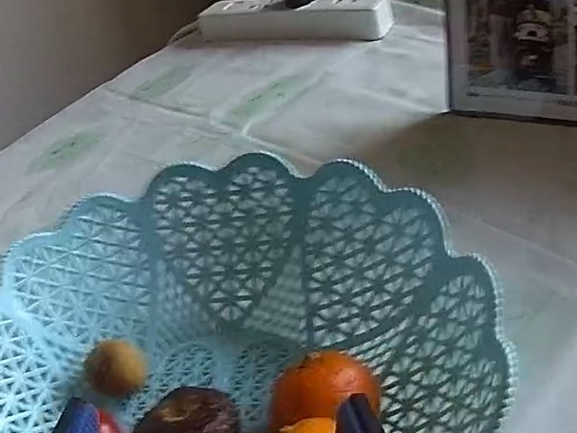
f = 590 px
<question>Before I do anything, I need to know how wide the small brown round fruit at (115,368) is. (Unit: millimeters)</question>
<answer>28 mm</answer>
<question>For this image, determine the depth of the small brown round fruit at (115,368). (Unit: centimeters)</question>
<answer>23.7 cm</answer>
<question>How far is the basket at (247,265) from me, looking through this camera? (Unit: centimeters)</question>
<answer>26.6 cm</answer>
